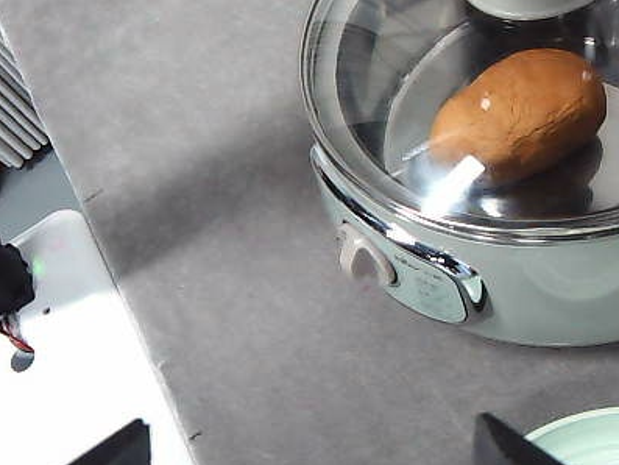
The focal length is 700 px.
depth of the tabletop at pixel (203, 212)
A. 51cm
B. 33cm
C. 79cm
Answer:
A. 51cm
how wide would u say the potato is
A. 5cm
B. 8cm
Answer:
B. 8cm
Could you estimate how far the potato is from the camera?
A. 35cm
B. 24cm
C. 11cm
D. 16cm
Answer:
A. 35cm
